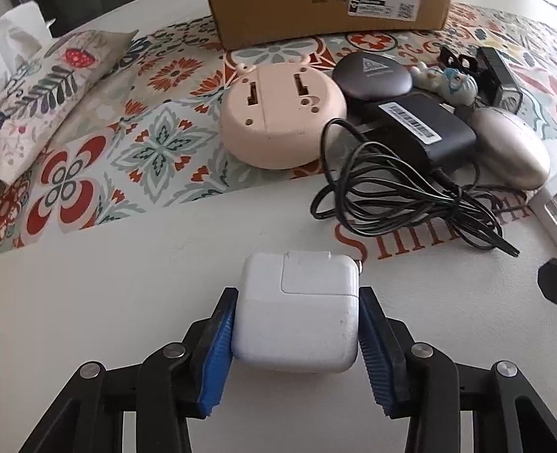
Depth-wise, how much farther is pixel (402, 189) than pixel (152, 378)? Use a full sentence.
Relative to pixel (152, 378), pixel (402, 189) is further back by 55 mm.
From where this photo was taken, how far away is pixel (152, 116)? Use a full sentence.
Pixel (152, 116) has a depth from the camera of 206 mm.
Next: pixel (224, 133) or pixel (477, 377), which is closer to the camera? Use a full sentence.
In the comparison between pixel (224, 133) and pixel (477, 377), the closer to the camera is pixel (477, 377).
